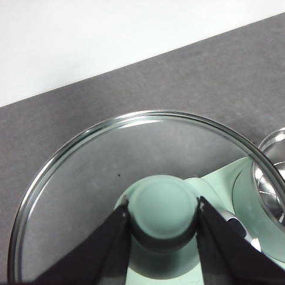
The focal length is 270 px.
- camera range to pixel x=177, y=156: 38.6cm
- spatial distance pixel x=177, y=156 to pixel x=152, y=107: 17.2cm
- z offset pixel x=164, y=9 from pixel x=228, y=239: 43.4cm
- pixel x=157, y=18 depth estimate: 52.7cm
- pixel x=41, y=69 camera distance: 50.1cm
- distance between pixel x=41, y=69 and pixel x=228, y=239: 49.4cm
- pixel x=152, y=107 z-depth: 53.0cm
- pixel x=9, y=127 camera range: 50.8cm
